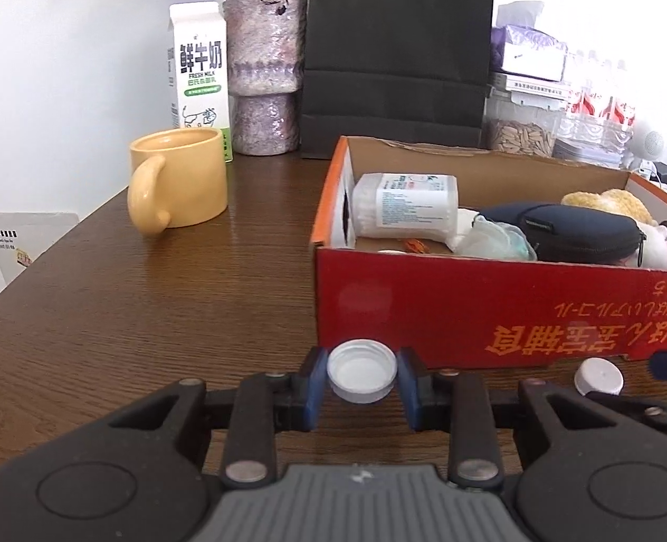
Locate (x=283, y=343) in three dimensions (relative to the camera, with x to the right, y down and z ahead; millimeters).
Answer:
(-29, 41, 220)

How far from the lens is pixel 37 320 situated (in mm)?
223

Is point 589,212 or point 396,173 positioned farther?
point 396,173

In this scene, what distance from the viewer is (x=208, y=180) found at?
34.2 cm

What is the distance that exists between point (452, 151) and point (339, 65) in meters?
0.236

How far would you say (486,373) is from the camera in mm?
195

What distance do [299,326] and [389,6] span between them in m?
0.445

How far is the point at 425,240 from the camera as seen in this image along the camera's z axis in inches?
12.44

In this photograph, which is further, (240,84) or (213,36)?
(240,84)

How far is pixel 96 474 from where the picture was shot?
53mm

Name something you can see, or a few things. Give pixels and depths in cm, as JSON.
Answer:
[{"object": "white bottle cap", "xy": [362, 370], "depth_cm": 14.3}, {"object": "yellow mug", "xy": [181, 182], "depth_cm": 32.3}, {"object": "red cardboard box", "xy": [472, 298], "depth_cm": 16.9}, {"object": "cotton-swab pack", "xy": [408, 206], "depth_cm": 29.3}]

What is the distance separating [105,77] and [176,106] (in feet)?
1.020

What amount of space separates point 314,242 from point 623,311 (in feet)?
0.542

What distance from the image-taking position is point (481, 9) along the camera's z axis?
41.1cm

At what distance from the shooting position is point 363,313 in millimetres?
180

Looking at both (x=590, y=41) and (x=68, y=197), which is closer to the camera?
(x=590, y=41)

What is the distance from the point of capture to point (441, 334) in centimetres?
18.3

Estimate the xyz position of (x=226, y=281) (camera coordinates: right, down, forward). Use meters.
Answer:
(-0.076, 0.008, 0.274)
